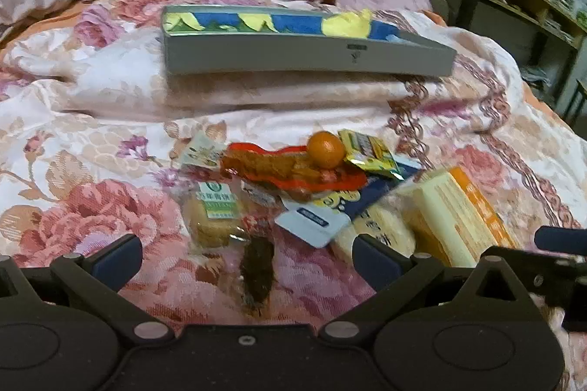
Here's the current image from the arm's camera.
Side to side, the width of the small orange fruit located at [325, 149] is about 3.7 cm.
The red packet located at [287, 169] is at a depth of 28.3 cm.
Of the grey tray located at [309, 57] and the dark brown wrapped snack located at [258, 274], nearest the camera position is the dark brown wrapped snack.
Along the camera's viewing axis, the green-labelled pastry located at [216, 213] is 23.4 cm out.
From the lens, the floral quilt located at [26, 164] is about 24.5 cm away.
